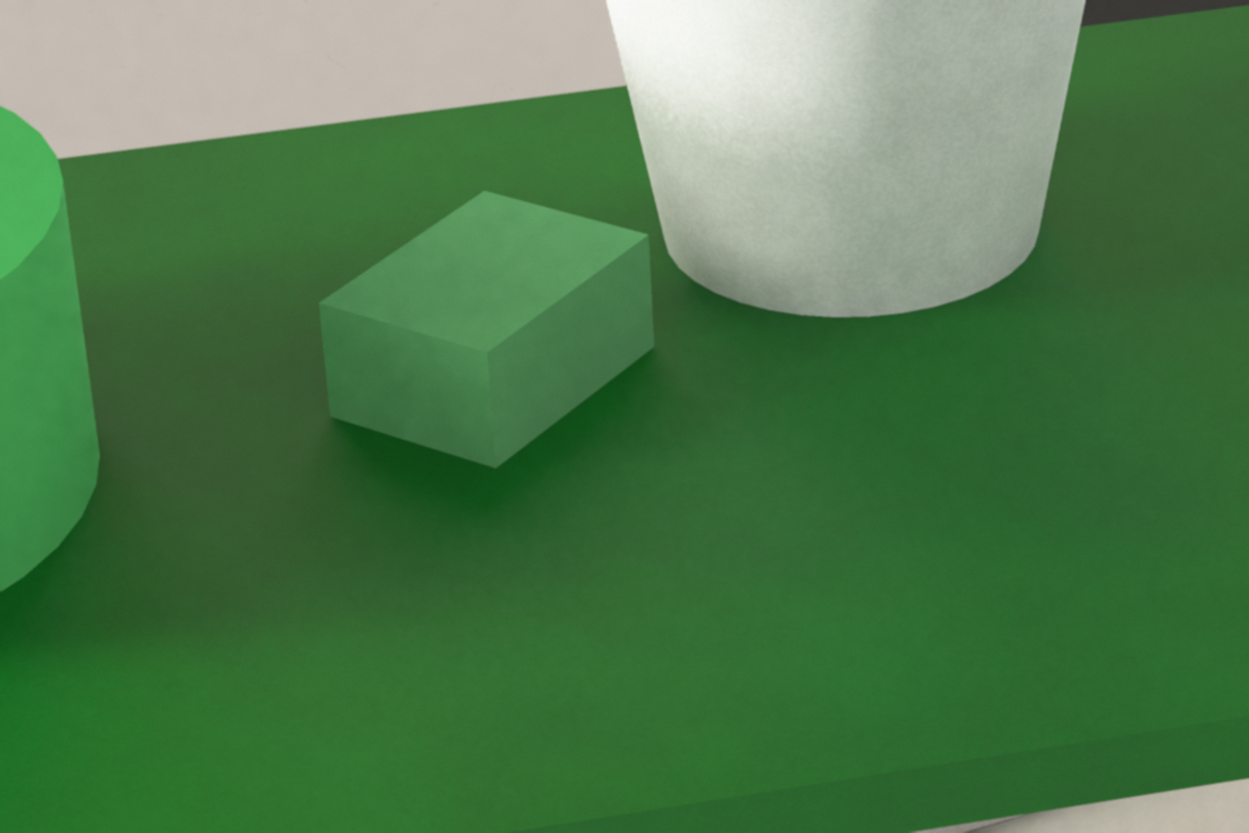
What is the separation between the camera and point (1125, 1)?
1102mm

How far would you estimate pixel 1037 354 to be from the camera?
62.3cm

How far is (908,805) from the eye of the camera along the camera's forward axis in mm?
529

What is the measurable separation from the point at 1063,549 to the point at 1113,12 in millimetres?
558

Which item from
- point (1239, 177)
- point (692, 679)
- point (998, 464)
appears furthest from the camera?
point (1239, 177)

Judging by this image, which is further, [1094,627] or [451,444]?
[451,444]

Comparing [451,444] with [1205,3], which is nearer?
[451,444]

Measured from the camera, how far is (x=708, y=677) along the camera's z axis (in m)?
0.547

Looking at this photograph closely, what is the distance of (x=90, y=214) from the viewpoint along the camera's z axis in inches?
26.88

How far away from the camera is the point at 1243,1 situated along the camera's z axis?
104.9cm

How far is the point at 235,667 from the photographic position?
1.821ft

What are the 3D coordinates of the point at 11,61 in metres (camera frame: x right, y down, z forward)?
(-0.488, -0.282, 3.083)

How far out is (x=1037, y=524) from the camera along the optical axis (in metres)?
0.578

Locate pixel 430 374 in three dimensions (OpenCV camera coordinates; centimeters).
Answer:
(-3.0, -0.7, 59.9)

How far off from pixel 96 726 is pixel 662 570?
3.43 inches

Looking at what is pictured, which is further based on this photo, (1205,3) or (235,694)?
(1205,3)

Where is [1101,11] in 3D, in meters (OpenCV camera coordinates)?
(0.137, -0.116, 1.114)

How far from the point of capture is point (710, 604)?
0.564 meters

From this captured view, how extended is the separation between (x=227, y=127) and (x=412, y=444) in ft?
7.801

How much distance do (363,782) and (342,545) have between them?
62 mm

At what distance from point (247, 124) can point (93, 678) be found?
2431 millimetres

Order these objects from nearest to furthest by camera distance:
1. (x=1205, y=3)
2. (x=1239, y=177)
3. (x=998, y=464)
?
(x=998, y=464), (x=1239, y=177), (x=1205, y=3)

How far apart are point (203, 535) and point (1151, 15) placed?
561 mm
